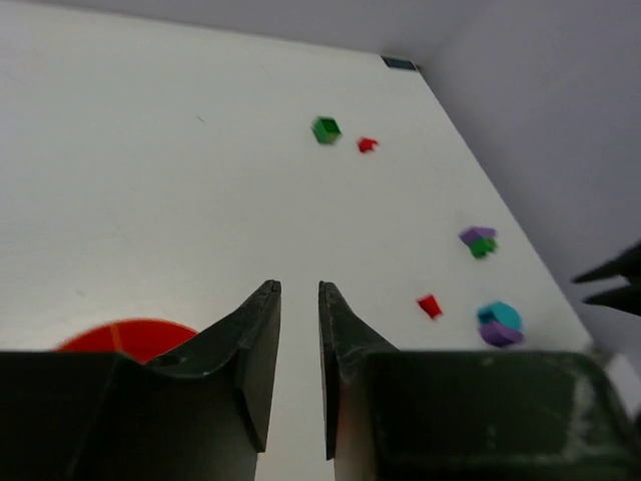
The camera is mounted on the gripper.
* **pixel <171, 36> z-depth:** 54 centimetres
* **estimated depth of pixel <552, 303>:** 73 centimetres
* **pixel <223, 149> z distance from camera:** 49 centimetres
